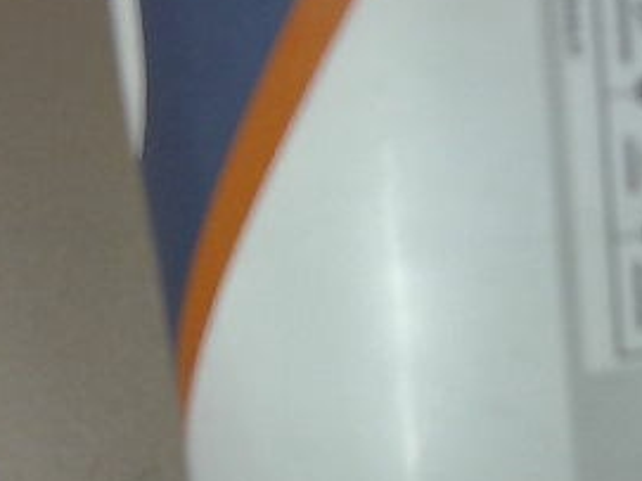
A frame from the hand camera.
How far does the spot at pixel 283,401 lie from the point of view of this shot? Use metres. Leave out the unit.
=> 0.087
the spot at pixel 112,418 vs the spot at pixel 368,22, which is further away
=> spot at pixel 112,418
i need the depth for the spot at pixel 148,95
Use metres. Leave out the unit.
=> 0.090
